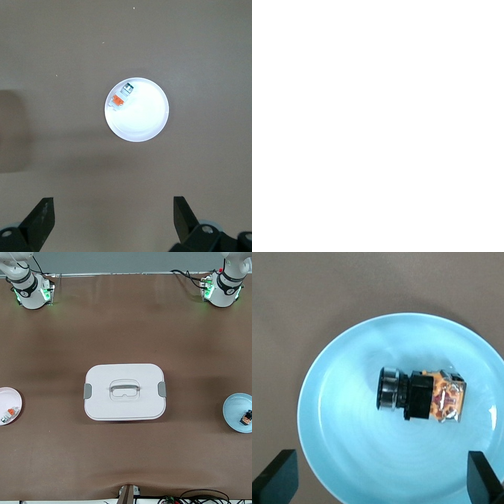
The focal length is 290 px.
How far is the switch at column 421, row 396 from the fingertips, broken down into sideways, up-down and forward-back?
Answer:
Right: 2.6 cm, up: 2.7 cm and forward: 5.9 cm.
my fingertips and the plate at column 346, row 473, less than 20 cm apart?
Answer:
Yes.
